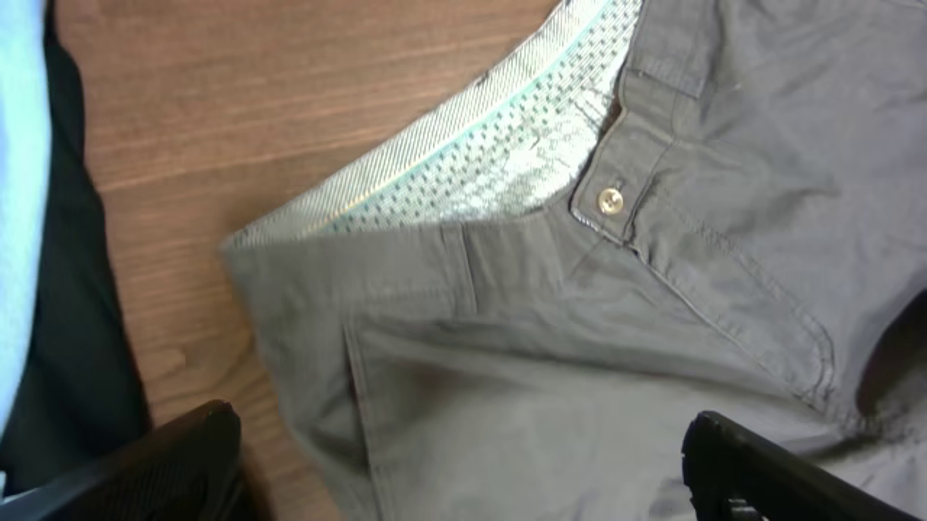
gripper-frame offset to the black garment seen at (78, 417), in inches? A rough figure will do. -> 7 left; 4 down; 4 forward
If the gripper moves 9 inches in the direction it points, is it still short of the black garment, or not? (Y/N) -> N
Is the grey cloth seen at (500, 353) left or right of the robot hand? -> right
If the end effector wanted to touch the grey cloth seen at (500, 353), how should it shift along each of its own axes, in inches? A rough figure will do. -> 1 right; 4 down; 6 forward
